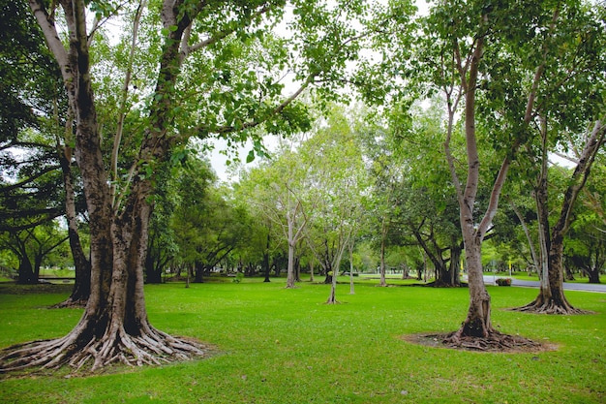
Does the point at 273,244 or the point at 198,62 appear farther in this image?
the point at 273,244

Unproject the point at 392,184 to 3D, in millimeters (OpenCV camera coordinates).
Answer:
(8656, -1684, 37156)

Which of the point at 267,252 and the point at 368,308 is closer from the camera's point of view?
the point at 368,308

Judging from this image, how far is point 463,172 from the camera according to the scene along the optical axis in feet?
59.1

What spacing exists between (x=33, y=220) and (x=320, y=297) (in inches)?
939

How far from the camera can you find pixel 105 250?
7.98 meters

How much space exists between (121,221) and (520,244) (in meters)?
60.0

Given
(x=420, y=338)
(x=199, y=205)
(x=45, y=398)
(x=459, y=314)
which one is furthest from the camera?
(x=199, y=205)

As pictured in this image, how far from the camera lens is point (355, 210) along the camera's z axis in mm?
19938

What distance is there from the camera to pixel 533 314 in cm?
1538

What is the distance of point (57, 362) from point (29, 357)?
0.62 metres

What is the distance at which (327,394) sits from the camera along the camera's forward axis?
5645 millimetres

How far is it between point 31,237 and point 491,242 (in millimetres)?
47818

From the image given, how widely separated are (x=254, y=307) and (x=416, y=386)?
12146 mm

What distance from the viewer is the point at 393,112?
11008mm

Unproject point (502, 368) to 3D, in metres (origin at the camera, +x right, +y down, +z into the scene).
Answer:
(3.75, 3.12, 7.21)

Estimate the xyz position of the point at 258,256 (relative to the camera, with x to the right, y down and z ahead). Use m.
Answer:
(-5.69, 7.01, 49.69)

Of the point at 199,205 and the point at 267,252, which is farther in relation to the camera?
the point at 267,252

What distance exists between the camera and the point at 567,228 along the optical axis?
16141mm

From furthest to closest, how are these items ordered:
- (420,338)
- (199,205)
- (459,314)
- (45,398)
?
(199,205) > (459,314) > (420,338) > (45,398)

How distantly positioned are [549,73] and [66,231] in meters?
47.6

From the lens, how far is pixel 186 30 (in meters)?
9.19

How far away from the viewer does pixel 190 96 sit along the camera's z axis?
7004 millimetres
